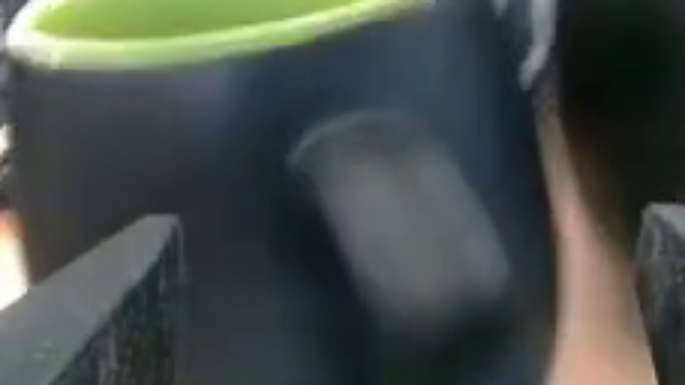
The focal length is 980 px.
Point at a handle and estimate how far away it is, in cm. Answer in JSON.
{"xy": [413, 227], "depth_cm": 12.0}
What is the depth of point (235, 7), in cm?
20.0
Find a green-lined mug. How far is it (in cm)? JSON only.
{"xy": [271, 94], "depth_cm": 13.3}
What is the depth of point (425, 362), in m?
0.113
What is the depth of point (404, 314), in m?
0.114
